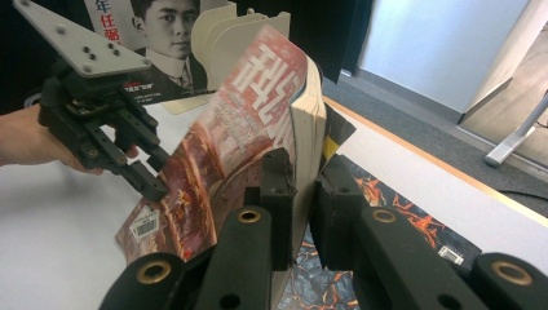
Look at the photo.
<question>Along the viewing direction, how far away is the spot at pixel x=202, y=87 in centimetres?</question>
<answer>Approx. 53.1 cm.</answer>
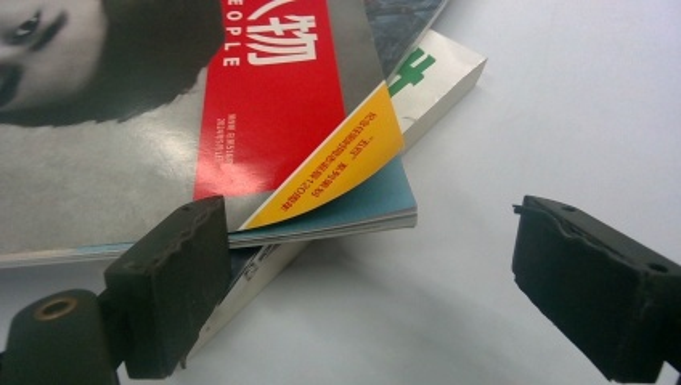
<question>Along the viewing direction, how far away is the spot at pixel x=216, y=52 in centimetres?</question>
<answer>Approx. 14.5 cm.</answer>
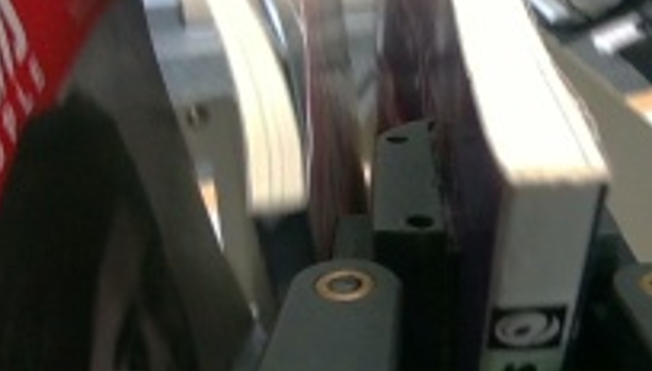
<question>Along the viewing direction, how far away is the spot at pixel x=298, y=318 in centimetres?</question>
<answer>Approx. 7.1 cm.</answer>
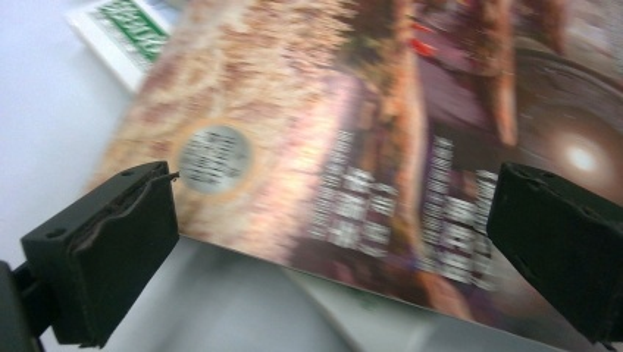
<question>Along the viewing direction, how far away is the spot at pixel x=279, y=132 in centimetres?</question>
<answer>Approx. 10.6 cm.</answer>
